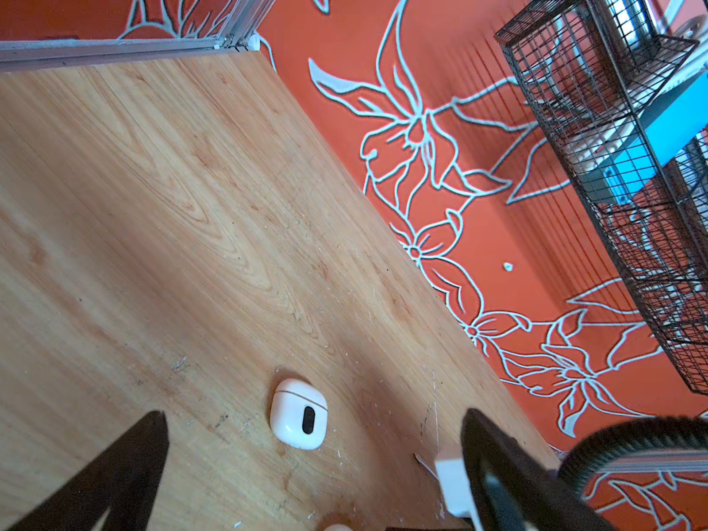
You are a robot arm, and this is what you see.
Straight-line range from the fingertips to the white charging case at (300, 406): 160 millimeters.
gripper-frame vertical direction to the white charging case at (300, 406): Down.
